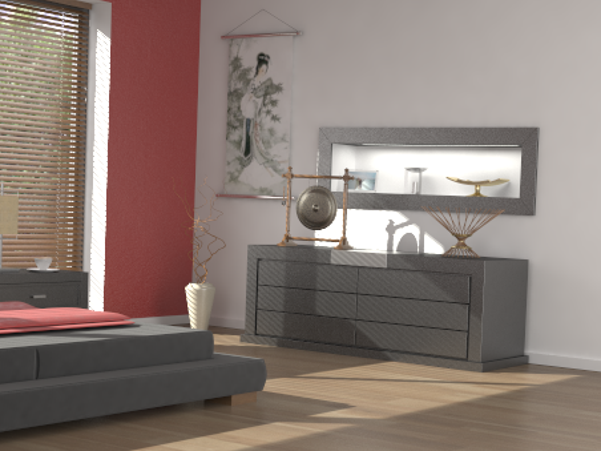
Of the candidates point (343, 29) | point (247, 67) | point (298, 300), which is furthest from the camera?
point (247, 67)

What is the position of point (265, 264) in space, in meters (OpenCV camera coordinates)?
(-0.21, 0.24, 7.29)

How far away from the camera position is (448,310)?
6452mm

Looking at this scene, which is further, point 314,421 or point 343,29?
point 343,29

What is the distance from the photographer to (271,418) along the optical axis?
15.7 ft

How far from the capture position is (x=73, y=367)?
456 cm

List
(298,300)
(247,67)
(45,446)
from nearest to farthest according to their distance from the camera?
(45,446)
(298,300)
(247,67)

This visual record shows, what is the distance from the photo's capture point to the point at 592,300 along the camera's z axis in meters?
6.50

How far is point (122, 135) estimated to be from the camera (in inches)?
312

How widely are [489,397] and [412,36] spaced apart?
8.87 feet

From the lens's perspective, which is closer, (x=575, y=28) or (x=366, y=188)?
(x=575, y=28)

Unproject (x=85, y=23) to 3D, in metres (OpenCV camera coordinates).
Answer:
(-1.37, -1.30, 7.90)

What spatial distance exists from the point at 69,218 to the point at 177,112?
107 cm

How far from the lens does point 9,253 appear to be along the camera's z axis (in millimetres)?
7493

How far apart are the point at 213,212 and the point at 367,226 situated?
4.36 ft

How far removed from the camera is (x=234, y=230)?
8207 millimetres

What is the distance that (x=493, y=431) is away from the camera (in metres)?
4.58

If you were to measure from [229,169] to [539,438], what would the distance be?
4.19 m

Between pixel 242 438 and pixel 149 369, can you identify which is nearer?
pixel 242 438

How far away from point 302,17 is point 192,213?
1.60 meters

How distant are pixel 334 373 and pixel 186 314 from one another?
2.50 metres

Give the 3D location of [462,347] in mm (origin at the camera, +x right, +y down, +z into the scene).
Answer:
(883, 670, 6393)

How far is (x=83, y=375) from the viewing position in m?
4.54
